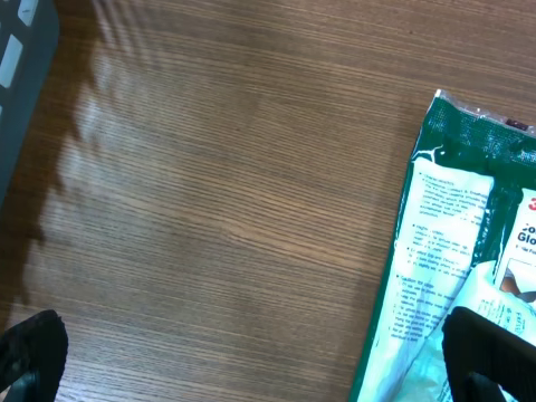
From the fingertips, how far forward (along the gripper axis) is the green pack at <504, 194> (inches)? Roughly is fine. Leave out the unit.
5
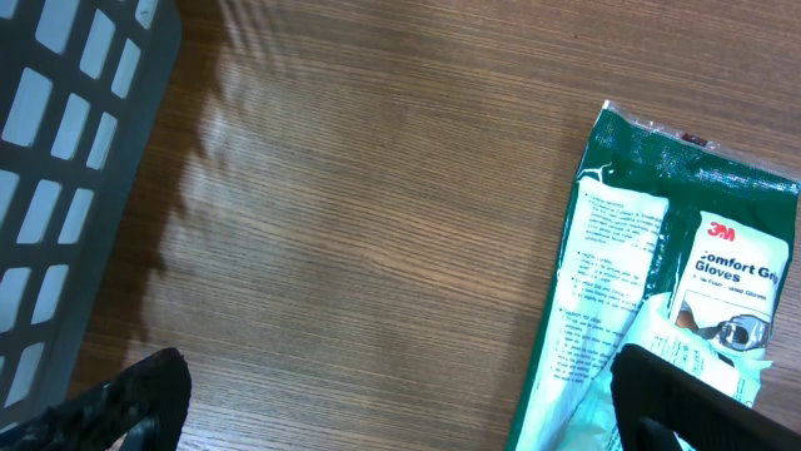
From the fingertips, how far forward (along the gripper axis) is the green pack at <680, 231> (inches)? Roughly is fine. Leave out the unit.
5
